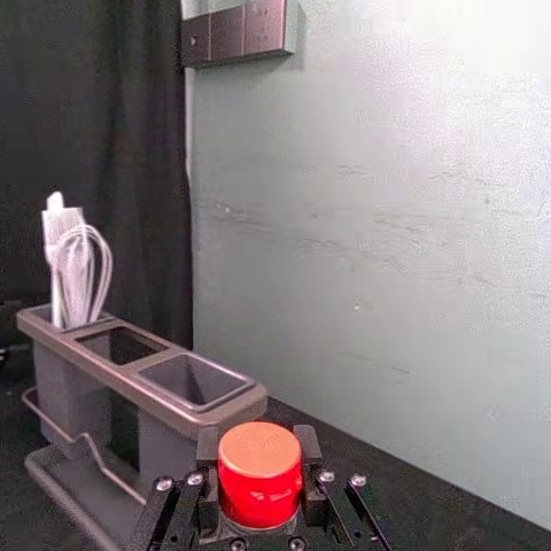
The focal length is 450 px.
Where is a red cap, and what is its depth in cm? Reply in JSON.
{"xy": [260, 473], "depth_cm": 12.4}
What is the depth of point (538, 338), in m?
0.609
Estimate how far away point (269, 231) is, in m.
0.895
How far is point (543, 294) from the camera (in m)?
0.598
